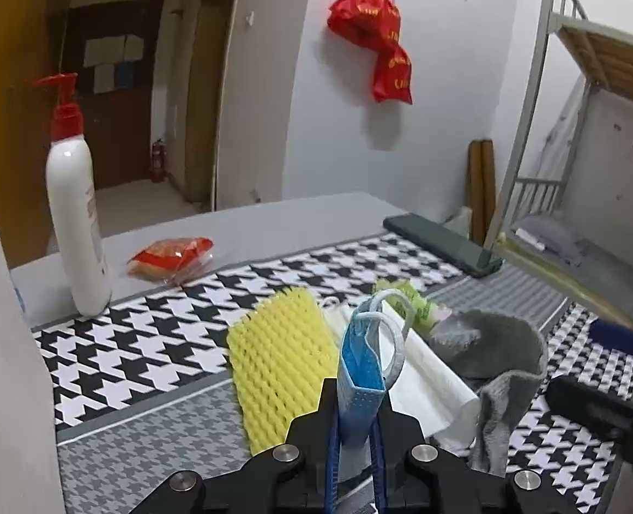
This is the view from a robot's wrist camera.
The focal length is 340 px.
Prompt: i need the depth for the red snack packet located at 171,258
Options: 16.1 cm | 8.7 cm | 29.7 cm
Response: 29.7 cm

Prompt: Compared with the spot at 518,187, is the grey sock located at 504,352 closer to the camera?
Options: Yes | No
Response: Yes

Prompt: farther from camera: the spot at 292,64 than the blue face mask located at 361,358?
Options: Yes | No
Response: Yes

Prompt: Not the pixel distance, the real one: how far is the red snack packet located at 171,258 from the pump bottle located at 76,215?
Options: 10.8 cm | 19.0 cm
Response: 10.8 cm

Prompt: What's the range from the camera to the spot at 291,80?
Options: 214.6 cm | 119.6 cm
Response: 119.6 cm

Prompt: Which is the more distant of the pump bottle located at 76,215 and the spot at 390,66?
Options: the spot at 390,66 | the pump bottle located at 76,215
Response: the spot at 390,66

